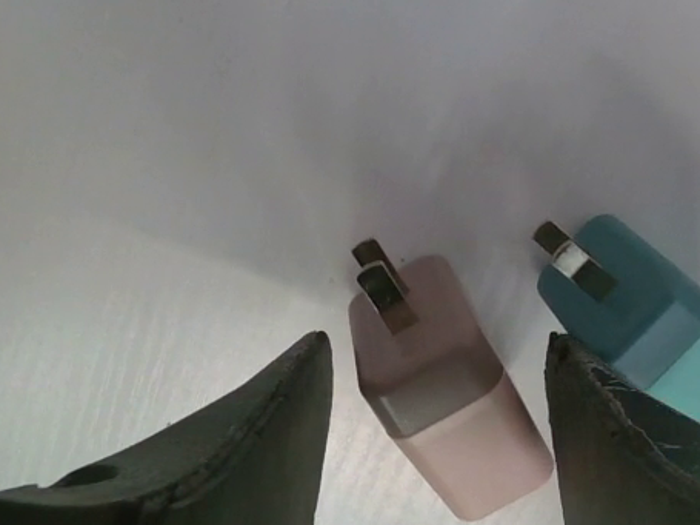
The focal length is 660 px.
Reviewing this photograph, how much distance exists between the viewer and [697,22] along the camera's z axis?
0.456 ft

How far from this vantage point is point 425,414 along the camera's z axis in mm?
121

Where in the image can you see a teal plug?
(666,327)

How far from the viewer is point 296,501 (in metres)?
0.11

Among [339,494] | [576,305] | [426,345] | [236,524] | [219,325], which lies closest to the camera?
[236,524]

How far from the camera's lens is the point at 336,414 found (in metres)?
0.17

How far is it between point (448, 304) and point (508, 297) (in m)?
0.04

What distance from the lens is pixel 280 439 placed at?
0.10 metres

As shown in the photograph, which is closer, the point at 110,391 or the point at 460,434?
the point at 460,434

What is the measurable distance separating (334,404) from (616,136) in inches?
3.82

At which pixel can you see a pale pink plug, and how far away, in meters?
[451,388], 0.119 meters

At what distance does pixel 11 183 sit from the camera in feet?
0.48

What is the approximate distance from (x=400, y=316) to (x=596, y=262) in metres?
0.05

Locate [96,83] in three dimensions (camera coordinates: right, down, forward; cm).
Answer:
(-5.0, -3.5, 14.0)

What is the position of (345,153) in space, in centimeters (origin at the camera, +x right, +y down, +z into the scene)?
(0.0, -2.4, 14.7)

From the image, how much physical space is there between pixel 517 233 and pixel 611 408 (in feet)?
0.23

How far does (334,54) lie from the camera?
139mm

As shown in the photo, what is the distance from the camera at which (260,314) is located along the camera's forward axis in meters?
0.16

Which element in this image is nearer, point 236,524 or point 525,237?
point 236,524
